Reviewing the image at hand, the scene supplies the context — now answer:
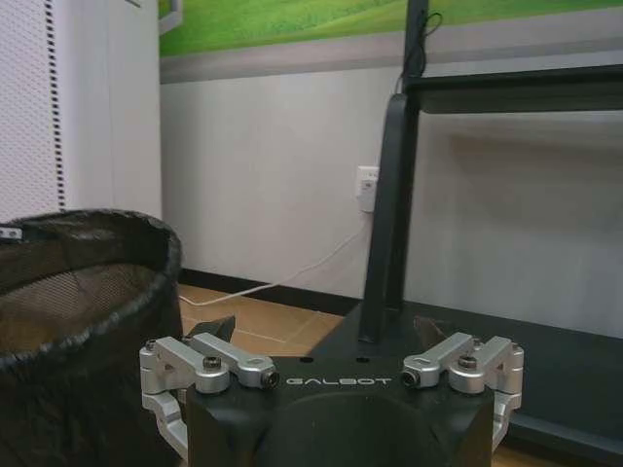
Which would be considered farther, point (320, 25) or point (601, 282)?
point (320, 25)

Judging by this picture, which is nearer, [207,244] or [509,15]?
[509,15]

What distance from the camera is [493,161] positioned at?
0.91 m

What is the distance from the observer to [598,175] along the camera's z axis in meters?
0.83

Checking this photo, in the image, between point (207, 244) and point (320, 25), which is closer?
point (320, 25)

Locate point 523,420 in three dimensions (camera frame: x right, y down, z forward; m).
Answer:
(0.309, 0.262, 0.538)

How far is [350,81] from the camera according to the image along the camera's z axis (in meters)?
1.01

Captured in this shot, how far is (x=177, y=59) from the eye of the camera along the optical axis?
122.5 cm

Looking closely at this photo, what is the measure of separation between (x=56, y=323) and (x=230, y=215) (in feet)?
2.71

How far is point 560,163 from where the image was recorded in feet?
2.80

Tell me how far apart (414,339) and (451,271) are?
0.913ft

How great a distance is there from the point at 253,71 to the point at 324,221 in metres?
0.49

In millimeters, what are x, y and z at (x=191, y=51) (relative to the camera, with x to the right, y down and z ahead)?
(-365, -589, 1200)

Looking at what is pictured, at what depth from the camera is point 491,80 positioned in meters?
0.63

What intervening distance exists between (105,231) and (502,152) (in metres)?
0.86

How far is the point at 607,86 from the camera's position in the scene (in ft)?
1.96

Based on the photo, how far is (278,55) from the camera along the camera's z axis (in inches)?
42.78

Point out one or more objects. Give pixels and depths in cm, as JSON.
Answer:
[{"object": "bin", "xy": [78, 283], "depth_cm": 43.7}]
